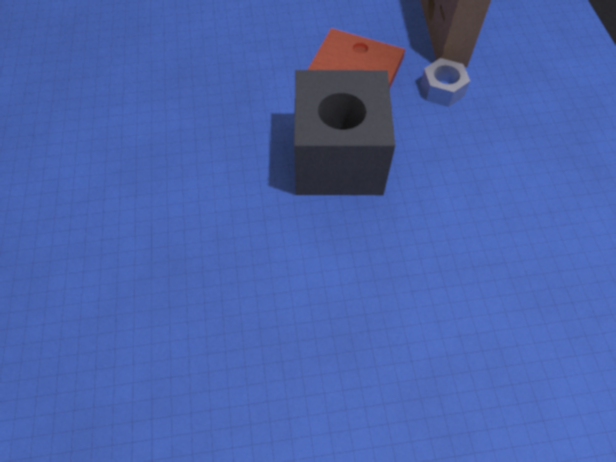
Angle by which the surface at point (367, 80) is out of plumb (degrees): 90°
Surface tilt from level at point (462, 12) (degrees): 90°
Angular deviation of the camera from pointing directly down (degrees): 29°
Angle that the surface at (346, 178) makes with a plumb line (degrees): 0°
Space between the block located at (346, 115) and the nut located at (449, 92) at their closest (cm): 4.8 cm
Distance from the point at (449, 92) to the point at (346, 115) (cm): 9.6 cm
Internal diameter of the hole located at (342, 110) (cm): 3.2 cm
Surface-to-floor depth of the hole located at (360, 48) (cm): 0.4 cm
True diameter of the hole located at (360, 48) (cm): 1.3 cm
